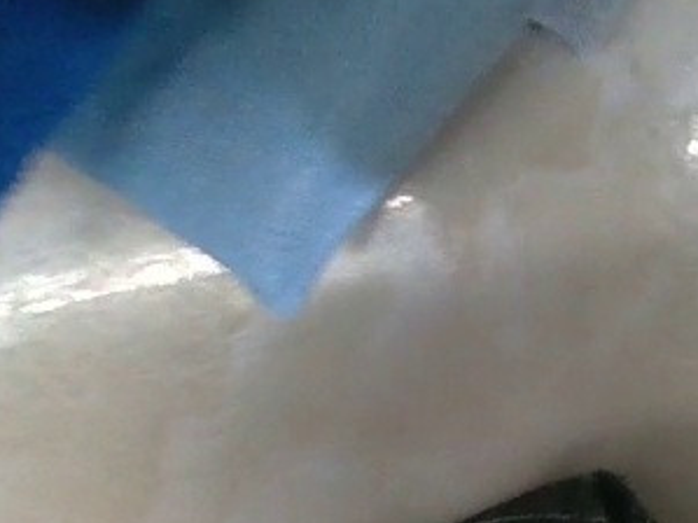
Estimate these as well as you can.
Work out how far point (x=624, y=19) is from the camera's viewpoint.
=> 9.1 cm.
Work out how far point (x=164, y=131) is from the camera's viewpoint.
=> 7.6 cm.
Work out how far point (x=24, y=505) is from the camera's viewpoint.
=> 11.6 cm.
